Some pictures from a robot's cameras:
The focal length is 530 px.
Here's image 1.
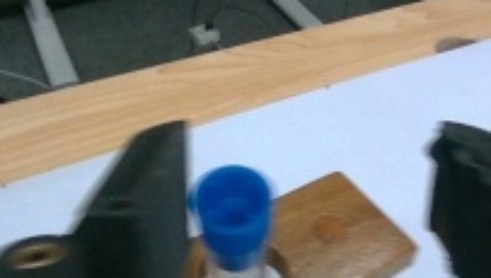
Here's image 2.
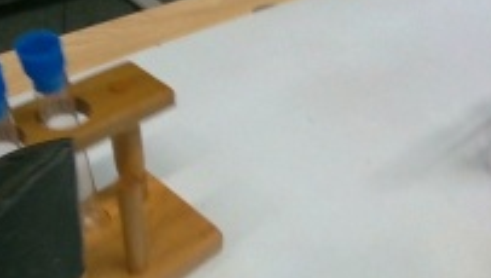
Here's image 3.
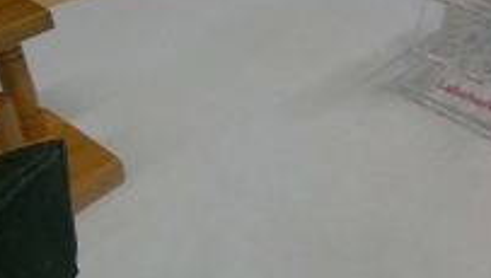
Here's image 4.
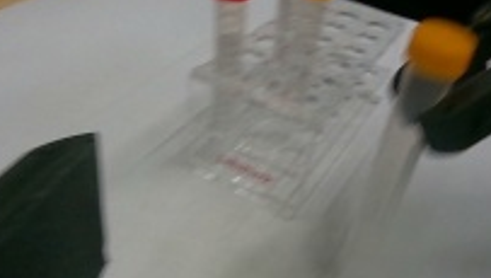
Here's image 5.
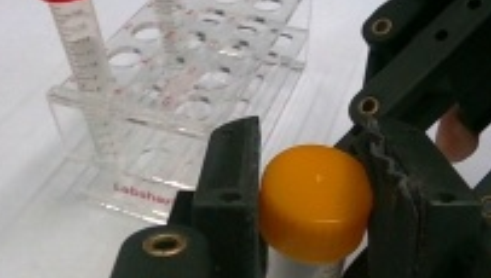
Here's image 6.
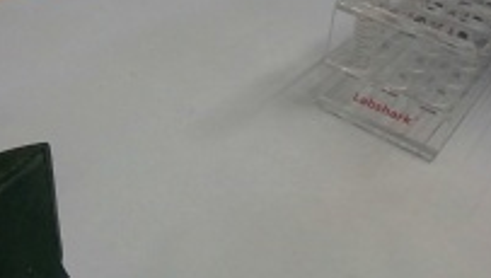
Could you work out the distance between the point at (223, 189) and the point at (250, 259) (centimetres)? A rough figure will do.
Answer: approximately 5 cm
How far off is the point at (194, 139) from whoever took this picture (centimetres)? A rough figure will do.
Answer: approximately 30 cm
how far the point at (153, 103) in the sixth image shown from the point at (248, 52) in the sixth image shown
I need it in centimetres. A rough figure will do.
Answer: approximately 9 cm
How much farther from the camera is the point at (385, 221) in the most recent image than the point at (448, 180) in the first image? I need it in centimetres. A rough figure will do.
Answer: 17 cm
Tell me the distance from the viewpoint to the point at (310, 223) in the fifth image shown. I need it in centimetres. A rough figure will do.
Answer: approximately 8 cm
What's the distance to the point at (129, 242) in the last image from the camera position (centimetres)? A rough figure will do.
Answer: approximately 24 cm
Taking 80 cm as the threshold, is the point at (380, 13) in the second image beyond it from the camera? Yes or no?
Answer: no
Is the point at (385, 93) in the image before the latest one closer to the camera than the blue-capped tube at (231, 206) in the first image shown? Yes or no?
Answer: no
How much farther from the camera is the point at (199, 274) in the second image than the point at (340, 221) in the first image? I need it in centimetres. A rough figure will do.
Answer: 12 cm
